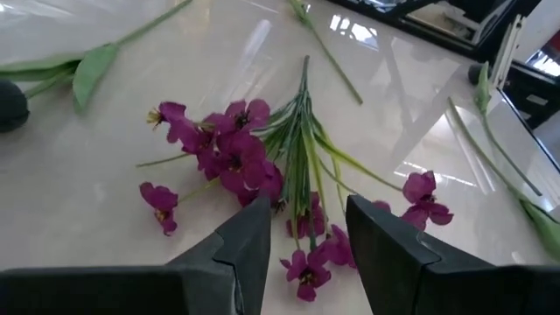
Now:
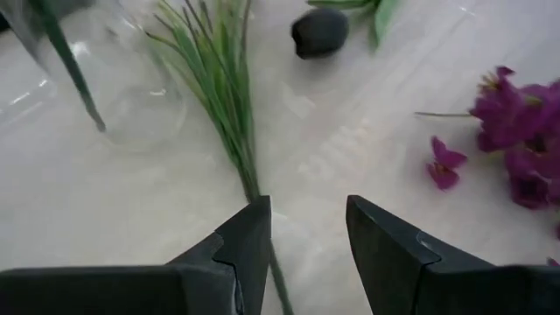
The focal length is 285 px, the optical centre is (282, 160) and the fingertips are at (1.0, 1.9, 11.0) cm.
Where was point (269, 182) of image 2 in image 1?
out of view
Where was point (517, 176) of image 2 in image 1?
[240, 194]
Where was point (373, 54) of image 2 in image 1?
[83, 118]
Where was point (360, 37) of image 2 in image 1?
[63, 105]
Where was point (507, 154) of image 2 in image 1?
[221, 178]
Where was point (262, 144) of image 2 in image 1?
out of view
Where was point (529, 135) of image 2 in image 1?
[227, 156]
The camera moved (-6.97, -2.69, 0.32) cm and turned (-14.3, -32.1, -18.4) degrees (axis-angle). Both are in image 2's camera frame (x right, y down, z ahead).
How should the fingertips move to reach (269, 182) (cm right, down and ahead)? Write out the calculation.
In image 1: out of view, so can't triangulate
Depth by eye ≈ 18.1 cm
Right of the camera = (x - centre x) * depth / focal length = (269 - 282) * 18.1 / 285 = -0.8 cm
Down from the camera = (y - centre y) * depth / focal length = (182 - 160) * 18.1 / 285 = 1.4 cm
From the fingertips = (right, down, depth) - fingertips = (-0.8, 1.4, 18.1) - (1.0, 1.9, 11.0) = (-1.8, -0.5, 7.1) cm
If I closed now, would that point be between the fingertips? no
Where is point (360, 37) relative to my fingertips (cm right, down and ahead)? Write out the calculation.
In image 1: (63, 105)
Lens distortion: small
Corrected for the turn = (63, 105) rotated by (14.3, 32.1, 18.4) degrees = (278, 8)
Disparity in x = 278 - 360 = -82 px
Pixels from centre = 278 - 282 = -4 px
Depth = (focal length * move right - pixels from centre * move ahead) / disparity = (285 * (-6.97) - (-4) * 0.32) / (-82) = (-1986.45 - (-1.28)) / (-82) = -1985.17 / (-82) = 24.2 cm
Right of the camera = (x - centre x) * depth / focal length = (360 - 282) * 24.2 / 285 = 6.6 cm
Down from the camera = (y - centre y) * depth / focal length = (37 - 160) * 24.2 / 285 = -10.4 cm
From the fingertips = (right, down, depth) - fingertips = (6.6, -10.4, 24.2) - (1.0, 1.9, 11.0) = (5.6, -12.3, 13.2) cm
If I closed now, would that point be between the fingertips? no
